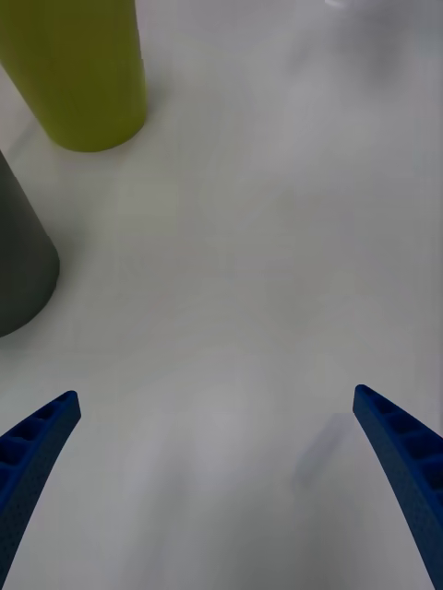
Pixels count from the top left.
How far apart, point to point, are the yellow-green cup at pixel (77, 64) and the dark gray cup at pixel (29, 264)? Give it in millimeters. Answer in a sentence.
The vector from the yellow-green cup at pixel (77, 64) to the dark gray cup at pixel (29, 264) has a length of 234 mm.
